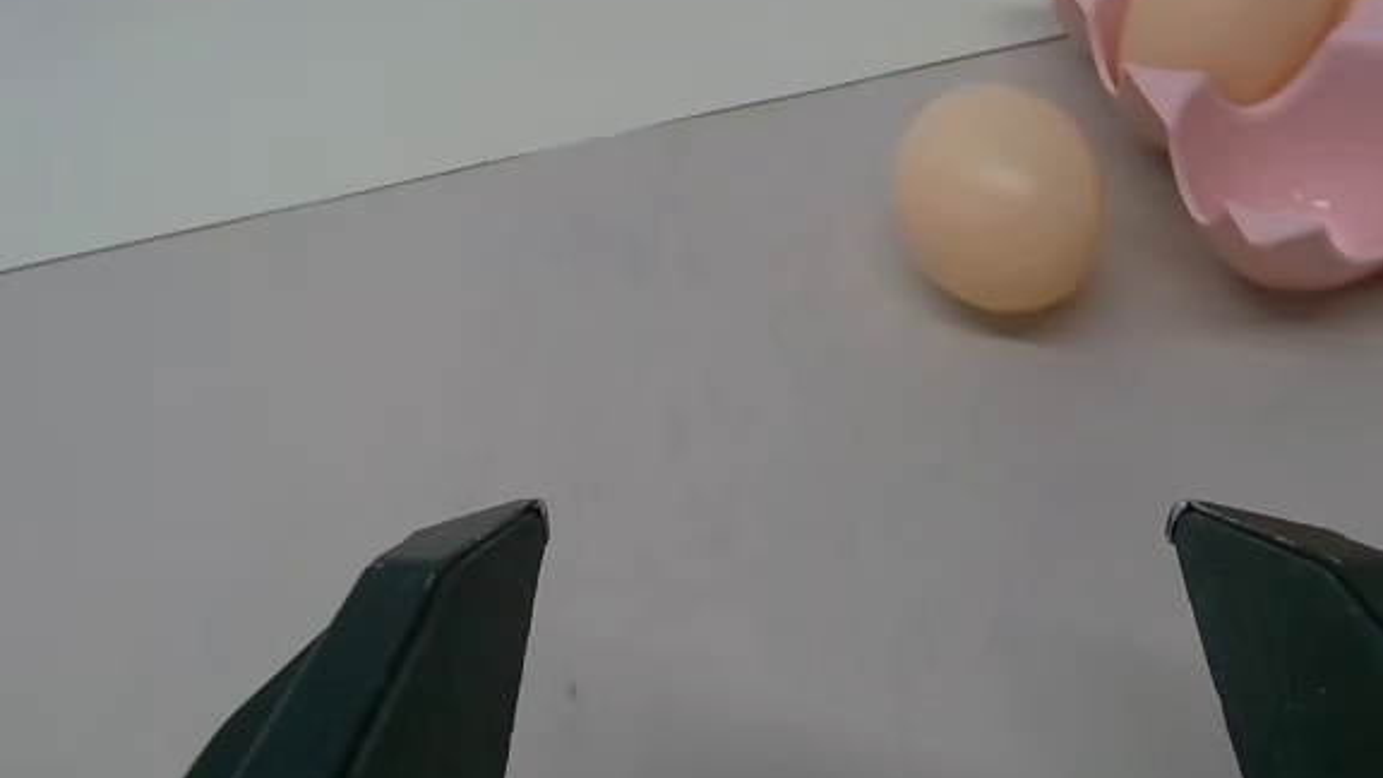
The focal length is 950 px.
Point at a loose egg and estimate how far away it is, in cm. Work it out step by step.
Pixel: (1000, 195)
Endpoints: (1001, 85), (1001, 315)
Size in pixels = 315 - 85 = 230 px
Physical size: about 4.3 cm
Distance = focal length * physical size / size in pixels = 950 * 4.3 / 230 = 17.8 cm
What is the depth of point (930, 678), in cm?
14.1
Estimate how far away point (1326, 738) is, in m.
0.08
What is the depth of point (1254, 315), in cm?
17.7
